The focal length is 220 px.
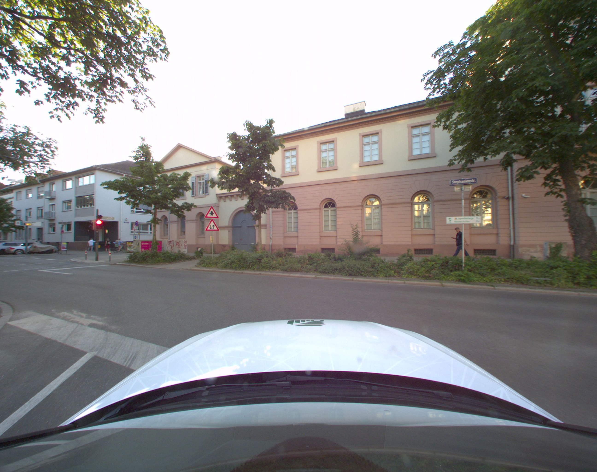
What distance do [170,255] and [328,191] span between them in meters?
12.1

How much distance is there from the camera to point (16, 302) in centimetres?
576

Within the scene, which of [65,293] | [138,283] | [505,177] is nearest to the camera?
[65,293]

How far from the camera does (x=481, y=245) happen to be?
496 inches

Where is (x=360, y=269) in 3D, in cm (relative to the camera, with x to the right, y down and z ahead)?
(236, 141, 909)

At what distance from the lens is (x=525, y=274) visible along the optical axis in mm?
7514

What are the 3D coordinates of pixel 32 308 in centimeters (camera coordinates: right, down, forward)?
(-625, 169, 517)

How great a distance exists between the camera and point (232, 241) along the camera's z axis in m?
20.6

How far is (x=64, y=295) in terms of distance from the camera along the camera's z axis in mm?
6426

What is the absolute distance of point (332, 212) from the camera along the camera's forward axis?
16712mm

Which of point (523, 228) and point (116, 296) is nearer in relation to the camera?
point (116, 296)

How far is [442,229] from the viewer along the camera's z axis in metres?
13.4

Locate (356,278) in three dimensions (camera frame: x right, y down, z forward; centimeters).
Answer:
(211, 167, 868)

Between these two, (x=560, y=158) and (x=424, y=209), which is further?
(x=424, y=209)

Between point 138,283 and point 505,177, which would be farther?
point 505,177

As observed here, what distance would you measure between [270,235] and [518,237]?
15311 mm

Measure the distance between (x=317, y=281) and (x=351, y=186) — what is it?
934 centimetres

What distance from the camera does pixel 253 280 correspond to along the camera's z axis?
855cm

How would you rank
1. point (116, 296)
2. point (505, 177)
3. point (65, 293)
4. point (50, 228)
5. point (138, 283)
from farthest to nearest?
point (50, 228) → point (505, 177) → point (138, 283) → point (65, 293) → point (116, 296)

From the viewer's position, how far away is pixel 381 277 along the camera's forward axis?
860 centimetres

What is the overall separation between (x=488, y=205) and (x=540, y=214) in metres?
2.19

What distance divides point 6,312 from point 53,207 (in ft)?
139

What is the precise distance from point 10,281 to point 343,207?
54.8 feet
